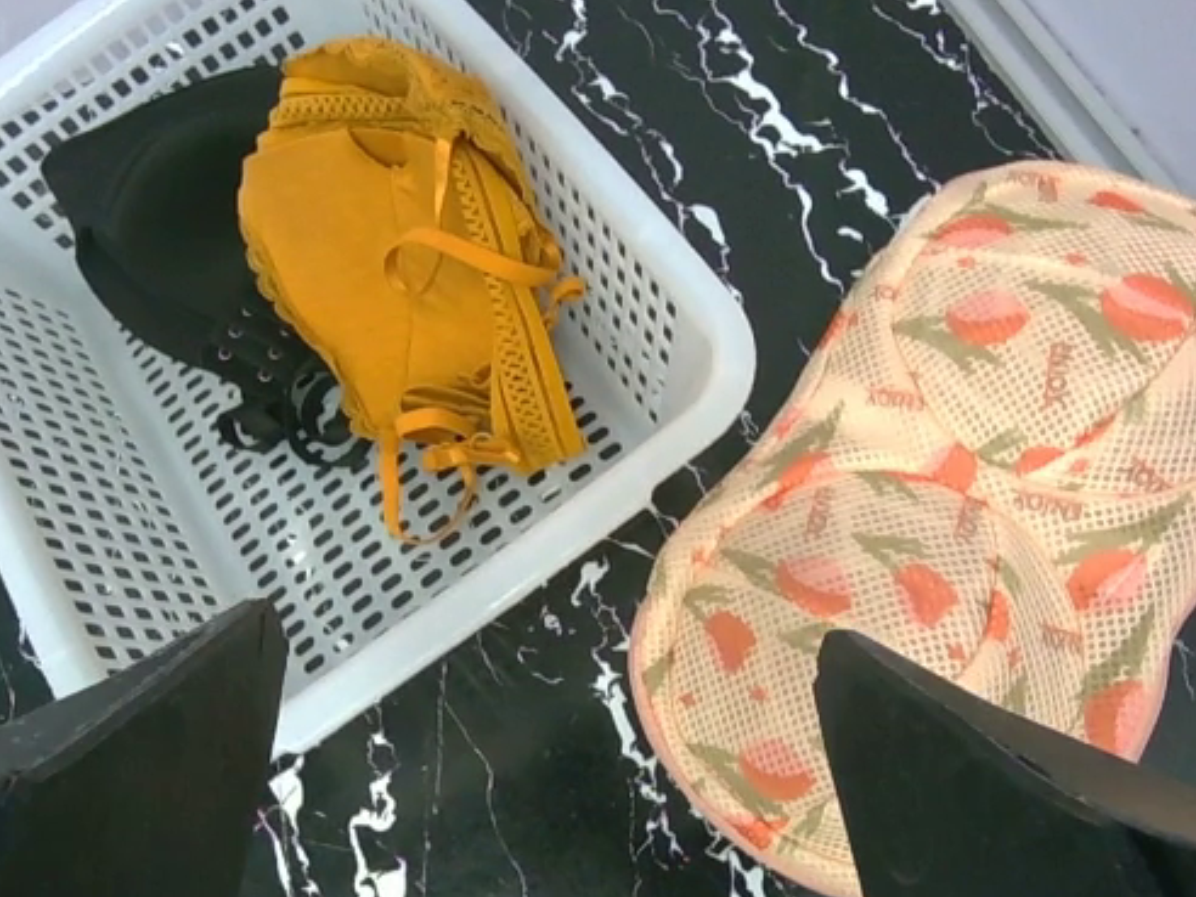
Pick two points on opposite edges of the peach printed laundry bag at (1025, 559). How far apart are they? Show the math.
True span ≈ 16.2 cm
Endpoints: (793, 391), (1169, 664)
Span in the image = √((1169 − 793)² + (664 − 391)²) = 465 px
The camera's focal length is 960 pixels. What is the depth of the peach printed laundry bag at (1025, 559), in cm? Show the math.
Depth = focal length × true span / span in the image = 960 × 16.2 / 465 = 33.4 cm
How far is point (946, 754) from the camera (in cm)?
10.0
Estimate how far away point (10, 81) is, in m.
0.43
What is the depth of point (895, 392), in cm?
35.5
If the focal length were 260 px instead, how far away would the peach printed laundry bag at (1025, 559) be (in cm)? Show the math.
Depth = focal length × true span / span in the image = 260 × 16.2 / 465 = 9.1 cm
